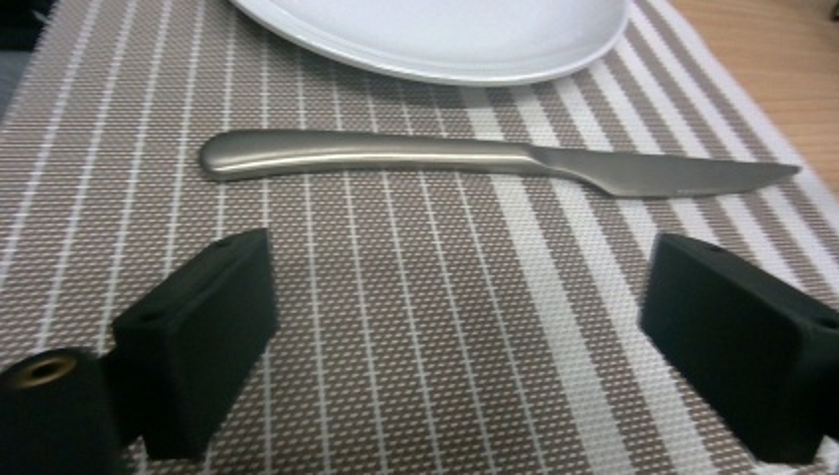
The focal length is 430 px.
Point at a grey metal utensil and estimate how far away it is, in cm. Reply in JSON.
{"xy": [242, 153], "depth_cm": 13.9}
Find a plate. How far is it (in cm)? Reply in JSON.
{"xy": [464, 42], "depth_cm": 19.3}
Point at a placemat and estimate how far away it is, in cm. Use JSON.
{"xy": [462, 361], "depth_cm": 11.7}
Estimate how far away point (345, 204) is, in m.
0.139
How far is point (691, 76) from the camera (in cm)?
21.3
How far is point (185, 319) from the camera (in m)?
0.061
